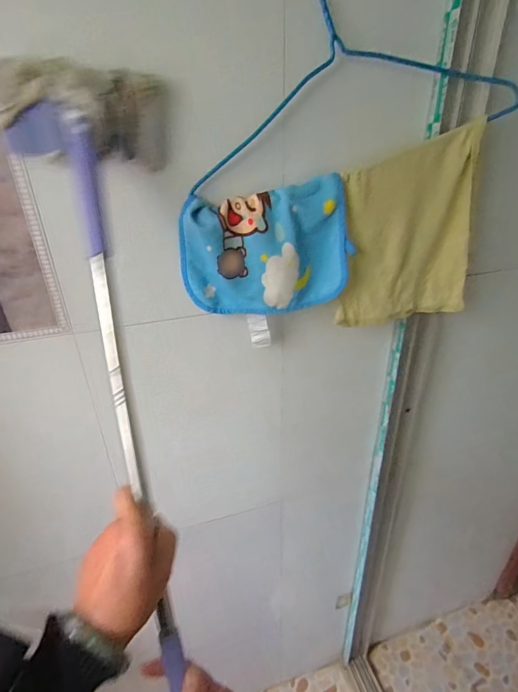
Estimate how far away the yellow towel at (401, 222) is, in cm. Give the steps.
Endpoints: (483, 119), (338, 324)
Physical span ≈ 35.9 cm
Span in pixels = √((483 - 338)² + (324 - 119)²) = 251 px
Focal length ≈ 390 px
Distance = focal length · physical span / span in pixels = 390 · 35.9 / 251 = 55.8 cm
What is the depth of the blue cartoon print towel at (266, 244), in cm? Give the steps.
Endpoints: (179, 248), (354, 248)
Physical span ≈ 23.2 cm
Span in pixels = 354 - 179 = 175 px
Distance = focal length · physical span / span in pixels = 390 · 23.2 / 175 = 51.7 cm
